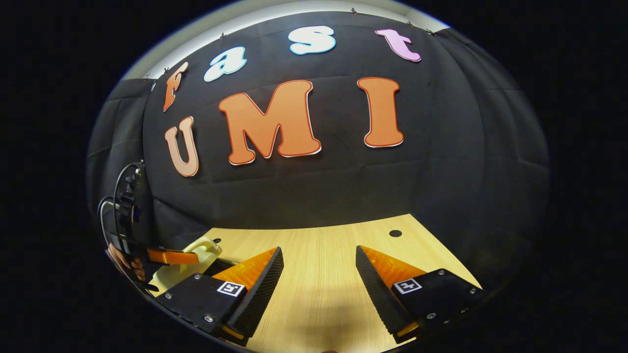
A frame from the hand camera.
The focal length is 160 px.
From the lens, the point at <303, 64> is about 15 inches away.
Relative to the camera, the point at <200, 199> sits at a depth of 23 inches.
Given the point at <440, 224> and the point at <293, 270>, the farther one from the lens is the point at <440, 224>.
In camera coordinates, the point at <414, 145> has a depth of 19 inches.
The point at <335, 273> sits 15 inches from the camera.
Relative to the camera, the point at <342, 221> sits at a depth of 24 inches.
